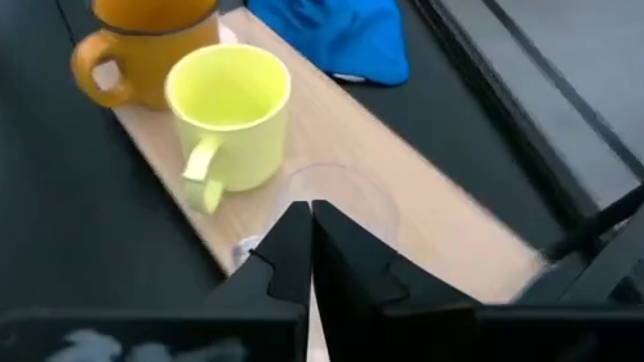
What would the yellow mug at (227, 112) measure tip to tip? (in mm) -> 113
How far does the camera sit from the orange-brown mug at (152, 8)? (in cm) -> 37.9
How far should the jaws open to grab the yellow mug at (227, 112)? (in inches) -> 3.0
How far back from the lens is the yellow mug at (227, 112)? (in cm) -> 34.4
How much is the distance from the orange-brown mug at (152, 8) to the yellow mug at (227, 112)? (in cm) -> 12.6
